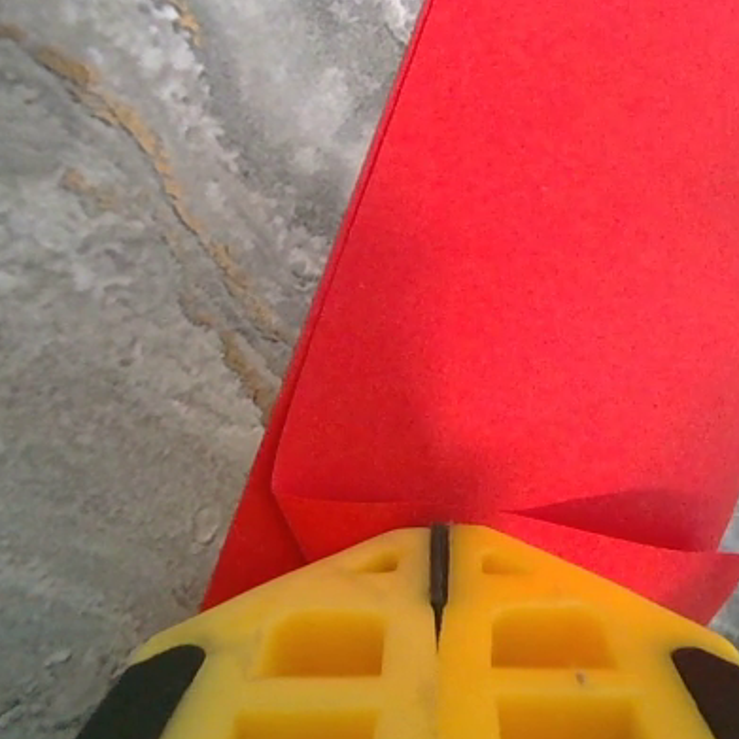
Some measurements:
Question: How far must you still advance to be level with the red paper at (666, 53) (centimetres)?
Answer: 2.8 centimetres along the approach axis.

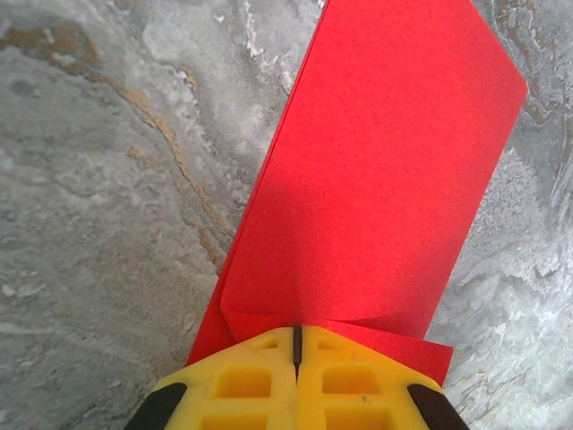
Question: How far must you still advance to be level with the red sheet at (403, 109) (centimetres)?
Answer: 3.0 centimetres along the approach axis.

